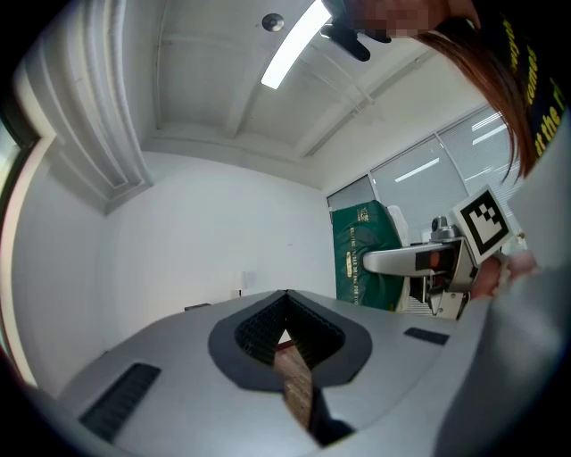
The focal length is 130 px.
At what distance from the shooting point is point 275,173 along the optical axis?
7.412 ft

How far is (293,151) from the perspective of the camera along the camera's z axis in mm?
2607

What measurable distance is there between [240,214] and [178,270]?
2.967ft

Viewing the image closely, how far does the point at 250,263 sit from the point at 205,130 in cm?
214.0

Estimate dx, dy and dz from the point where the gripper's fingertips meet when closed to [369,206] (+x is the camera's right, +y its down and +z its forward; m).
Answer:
(0.102, -0.080, 0.049)

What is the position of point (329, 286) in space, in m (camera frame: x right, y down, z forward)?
(0.696, 0.951, 2.002)

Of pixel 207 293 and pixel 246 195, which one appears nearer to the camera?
pixel 207 293

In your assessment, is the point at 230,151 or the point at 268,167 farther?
the point at 268,167

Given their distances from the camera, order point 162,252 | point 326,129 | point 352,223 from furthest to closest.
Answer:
1. point 326,129
2. point 162,252
3. point 352,223

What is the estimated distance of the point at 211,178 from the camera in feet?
4.86

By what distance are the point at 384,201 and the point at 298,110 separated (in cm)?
195.2

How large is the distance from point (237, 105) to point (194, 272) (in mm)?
2122

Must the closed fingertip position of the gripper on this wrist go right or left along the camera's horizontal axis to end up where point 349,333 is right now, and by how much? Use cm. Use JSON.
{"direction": "right", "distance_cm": 2.5}

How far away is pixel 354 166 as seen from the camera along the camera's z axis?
1.99 m

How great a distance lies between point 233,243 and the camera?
144.6 centimetres

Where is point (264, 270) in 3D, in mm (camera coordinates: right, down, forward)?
(-257, 524, 1545)

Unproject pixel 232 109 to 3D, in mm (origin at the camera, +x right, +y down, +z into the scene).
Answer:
(-738, -1616, 1426)

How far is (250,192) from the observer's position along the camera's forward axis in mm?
1715

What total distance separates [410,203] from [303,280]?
1714 millimetres

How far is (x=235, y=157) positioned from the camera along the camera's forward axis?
1.90 m

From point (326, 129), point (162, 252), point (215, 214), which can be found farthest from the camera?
point (326, 129)

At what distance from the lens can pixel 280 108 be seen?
173.2 centimetres

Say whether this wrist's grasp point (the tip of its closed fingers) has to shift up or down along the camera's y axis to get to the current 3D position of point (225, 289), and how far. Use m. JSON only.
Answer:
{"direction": "down", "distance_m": 0.608}

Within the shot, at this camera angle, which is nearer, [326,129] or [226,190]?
[226,190]

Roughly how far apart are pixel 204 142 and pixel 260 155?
942 millimetres

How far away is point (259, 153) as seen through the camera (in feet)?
7.00

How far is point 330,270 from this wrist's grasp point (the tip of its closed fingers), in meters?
2.21
